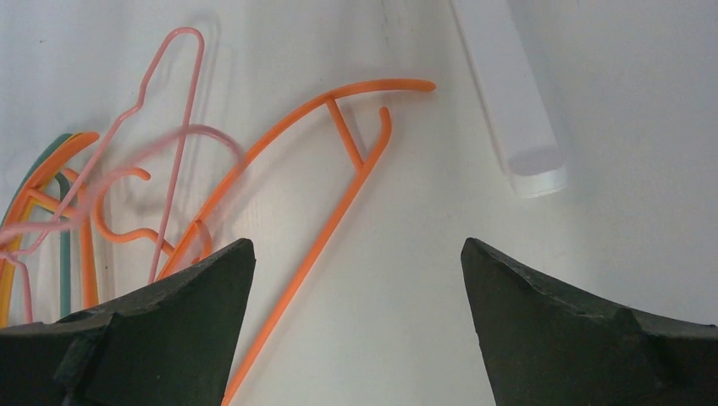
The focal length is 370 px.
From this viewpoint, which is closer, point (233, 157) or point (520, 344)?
point (520, 344)

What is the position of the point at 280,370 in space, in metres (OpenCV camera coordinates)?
(-0.056, 0.114, 0.248)

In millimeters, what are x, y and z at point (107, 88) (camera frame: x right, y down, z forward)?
(-235, -106, 333)

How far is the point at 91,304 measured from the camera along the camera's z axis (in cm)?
28.9

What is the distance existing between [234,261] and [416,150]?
15.4cm

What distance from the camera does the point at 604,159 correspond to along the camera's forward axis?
21.3cm

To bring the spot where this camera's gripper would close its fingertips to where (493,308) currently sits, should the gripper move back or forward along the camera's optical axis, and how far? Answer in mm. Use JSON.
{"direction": "back", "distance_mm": 35}

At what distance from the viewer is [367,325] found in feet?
0.78

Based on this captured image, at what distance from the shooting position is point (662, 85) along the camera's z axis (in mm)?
211

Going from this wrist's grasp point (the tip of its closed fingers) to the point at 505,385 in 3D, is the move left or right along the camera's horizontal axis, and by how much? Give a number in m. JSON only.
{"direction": "right", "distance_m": 0.043}

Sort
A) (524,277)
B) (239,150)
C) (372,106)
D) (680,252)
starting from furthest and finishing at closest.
(239,150) → (372,106) → (680,252) → (524,277)

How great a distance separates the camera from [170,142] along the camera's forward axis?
0.991 feet

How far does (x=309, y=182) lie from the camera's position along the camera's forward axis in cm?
26.3

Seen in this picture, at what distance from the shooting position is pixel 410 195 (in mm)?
241

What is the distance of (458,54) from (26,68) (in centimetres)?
42.6

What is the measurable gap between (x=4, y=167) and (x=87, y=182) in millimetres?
122

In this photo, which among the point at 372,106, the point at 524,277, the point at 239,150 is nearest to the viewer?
the point at 524,277

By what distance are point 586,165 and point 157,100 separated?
33.2cm

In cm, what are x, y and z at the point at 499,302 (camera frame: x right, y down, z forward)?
(4.1, 3.0, 10.8)

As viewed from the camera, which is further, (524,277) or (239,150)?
(239,150)

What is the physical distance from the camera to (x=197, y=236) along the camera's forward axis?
0.883 ft

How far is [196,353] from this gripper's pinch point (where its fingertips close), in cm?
7.2

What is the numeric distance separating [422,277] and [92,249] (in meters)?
0.27

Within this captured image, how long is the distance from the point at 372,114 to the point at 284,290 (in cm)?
13.8

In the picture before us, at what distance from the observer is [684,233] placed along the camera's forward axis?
0.647ft

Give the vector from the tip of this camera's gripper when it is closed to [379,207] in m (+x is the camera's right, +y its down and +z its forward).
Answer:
(0.013, -0.014, 0.096)

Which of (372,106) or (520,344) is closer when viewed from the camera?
(520,344)
